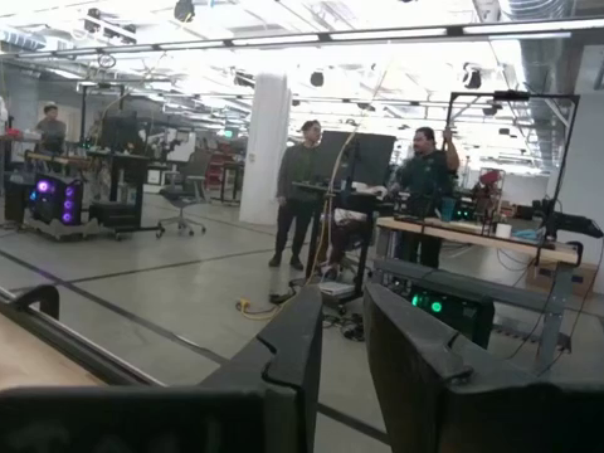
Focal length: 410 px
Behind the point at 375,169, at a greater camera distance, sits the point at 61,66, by 2.03 m.
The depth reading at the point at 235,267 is 4.13 m.
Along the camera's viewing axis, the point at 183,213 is 5.79 m out.
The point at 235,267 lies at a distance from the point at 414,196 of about 1.93 m.
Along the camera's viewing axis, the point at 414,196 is 3.15 m out.
